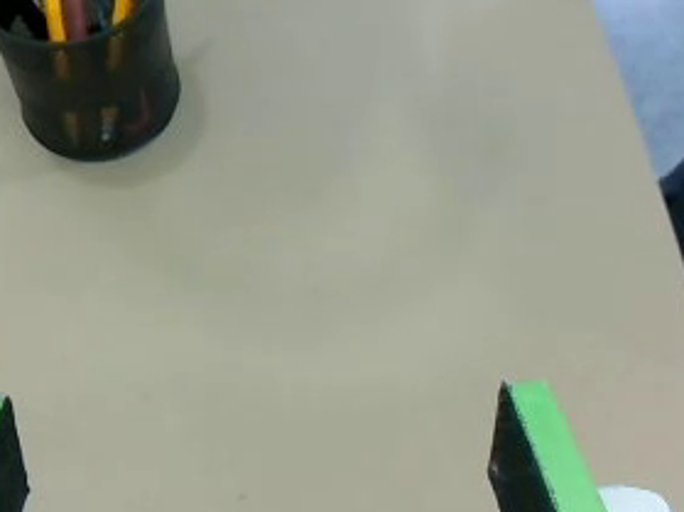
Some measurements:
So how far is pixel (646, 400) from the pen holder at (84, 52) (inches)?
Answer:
11.5
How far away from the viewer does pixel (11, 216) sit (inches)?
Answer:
15.9
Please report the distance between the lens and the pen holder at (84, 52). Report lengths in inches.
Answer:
13.5
